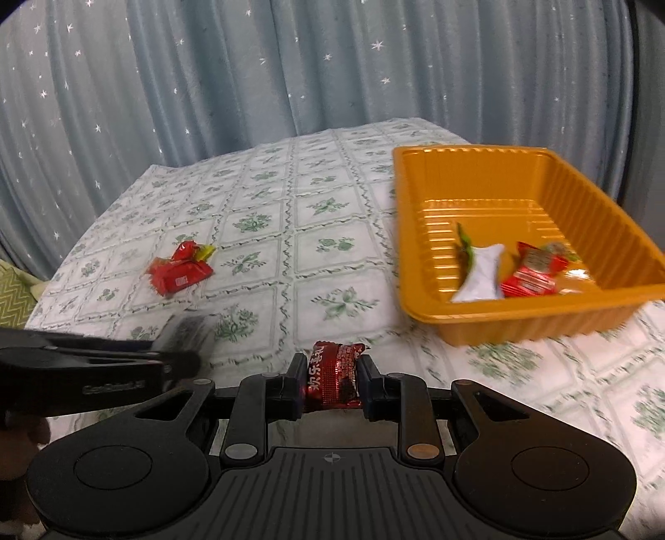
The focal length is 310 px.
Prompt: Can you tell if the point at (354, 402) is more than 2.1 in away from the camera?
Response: yes

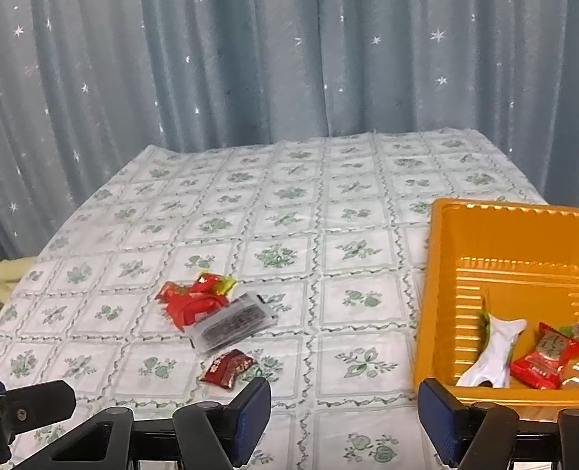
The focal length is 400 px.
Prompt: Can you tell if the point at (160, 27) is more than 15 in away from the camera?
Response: yes

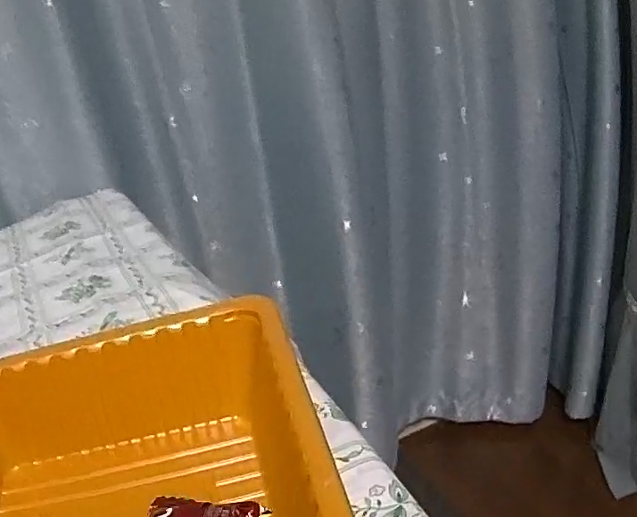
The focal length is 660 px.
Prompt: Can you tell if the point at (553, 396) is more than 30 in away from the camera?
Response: yes

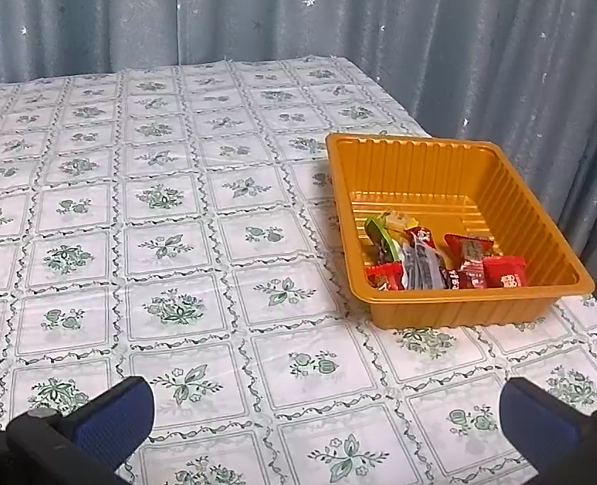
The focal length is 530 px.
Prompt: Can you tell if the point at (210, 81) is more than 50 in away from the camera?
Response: no

